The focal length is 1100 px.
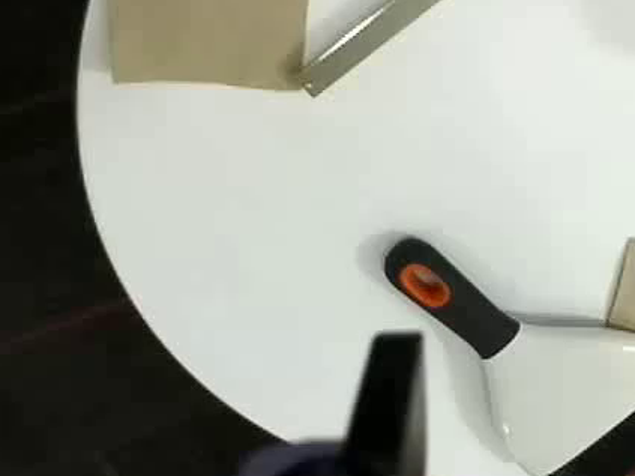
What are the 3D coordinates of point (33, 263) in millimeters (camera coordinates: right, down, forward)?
(-376, 35, 1589)

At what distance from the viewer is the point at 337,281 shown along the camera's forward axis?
0.737 meters

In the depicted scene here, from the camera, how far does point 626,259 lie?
2.410ft

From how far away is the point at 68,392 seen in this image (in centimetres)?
171.1

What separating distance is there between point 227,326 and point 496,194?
0.199m

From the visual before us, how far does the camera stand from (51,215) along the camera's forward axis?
61.02 inches

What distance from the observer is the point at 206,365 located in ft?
2.523

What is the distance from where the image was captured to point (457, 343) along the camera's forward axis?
0.763 metres

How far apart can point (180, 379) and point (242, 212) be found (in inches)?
40.93

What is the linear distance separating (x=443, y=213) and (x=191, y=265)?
163mm

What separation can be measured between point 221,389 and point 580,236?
0.268m

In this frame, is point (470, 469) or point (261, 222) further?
point (470, 469)

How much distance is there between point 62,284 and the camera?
63.37 inches

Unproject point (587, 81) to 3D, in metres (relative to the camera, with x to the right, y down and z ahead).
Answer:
(0.167, -0.097, 0.666)

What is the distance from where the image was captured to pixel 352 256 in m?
0.726

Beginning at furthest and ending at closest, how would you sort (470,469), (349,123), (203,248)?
(470,469) > (203,248) > (349,123)

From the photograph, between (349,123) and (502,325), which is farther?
(502,325)

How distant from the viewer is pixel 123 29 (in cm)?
63.7

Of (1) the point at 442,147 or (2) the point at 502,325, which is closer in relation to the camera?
(1) the point at 442,147

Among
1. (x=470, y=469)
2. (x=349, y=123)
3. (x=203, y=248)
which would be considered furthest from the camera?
(x=470, y=469)

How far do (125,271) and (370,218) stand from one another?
157 millimetres

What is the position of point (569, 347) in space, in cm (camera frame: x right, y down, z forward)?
(17.6, 7.7, 75.3)

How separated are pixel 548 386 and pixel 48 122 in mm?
899
